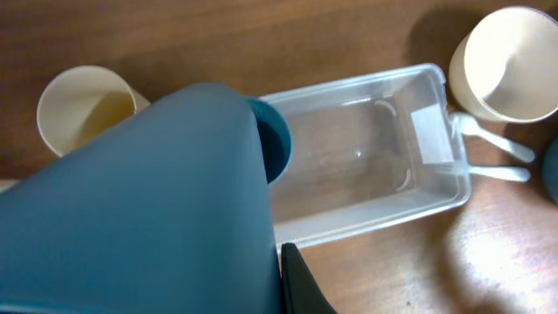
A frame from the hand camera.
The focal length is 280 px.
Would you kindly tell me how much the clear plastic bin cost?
I'm sorry, but I can't tell the bin's price from a photo.
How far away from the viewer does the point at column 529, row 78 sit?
45.1 centimetres.
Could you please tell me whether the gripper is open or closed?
It seems closed on something blue
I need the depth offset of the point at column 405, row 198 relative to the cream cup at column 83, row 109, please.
12.5 centimetres.
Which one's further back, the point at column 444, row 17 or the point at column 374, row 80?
The point at column 444, row 17.
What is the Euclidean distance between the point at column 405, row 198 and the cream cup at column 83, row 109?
44.2 centimetres.
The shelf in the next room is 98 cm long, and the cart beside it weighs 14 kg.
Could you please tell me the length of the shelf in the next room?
98 cm
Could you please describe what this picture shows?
A large blue object close to the camera partly blocks the view of a brown wooden surface holding a clear plastic bin, cream cups, a dark blue cup-like object and pale utensils.
